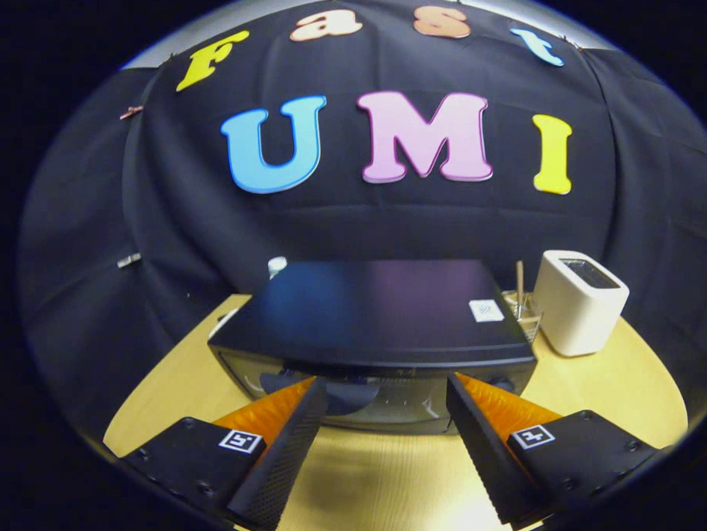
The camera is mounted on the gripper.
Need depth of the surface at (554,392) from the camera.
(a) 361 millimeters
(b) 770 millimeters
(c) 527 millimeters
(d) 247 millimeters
d
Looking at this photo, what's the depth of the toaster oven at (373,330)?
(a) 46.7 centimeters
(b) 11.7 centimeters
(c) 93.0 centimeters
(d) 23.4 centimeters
d
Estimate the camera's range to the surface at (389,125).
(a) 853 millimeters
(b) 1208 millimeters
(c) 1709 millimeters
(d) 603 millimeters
d
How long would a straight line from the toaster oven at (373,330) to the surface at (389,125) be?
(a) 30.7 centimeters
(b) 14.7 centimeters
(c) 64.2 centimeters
c
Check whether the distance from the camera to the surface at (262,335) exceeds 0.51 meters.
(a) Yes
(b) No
b
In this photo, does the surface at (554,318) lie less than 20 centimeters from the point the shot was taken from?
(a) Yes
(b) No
b
